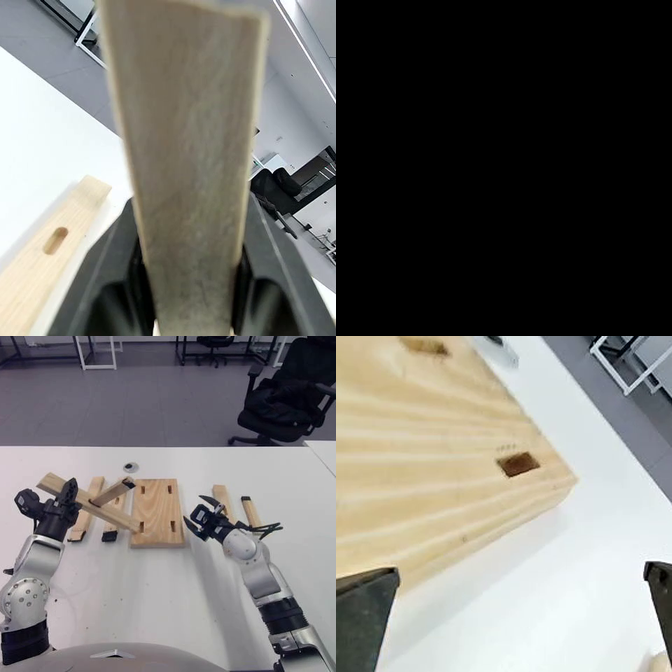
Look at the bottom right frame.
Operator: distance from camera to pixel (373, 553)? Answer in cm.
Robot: About 11.4cm from the camera.
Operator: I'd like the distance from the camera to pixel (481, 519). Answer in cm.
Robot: Close to 15.4cm.
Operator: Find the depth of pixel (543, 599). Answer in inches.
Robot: That's 7.3in.
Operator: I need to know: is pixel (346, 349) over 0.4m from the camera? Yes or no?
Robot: No
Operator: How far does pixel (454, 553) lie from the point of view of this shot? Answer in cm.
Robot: About 14.5cm.
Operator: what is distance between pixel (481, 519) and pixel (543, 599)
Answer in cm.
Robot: I get 6.3cm.
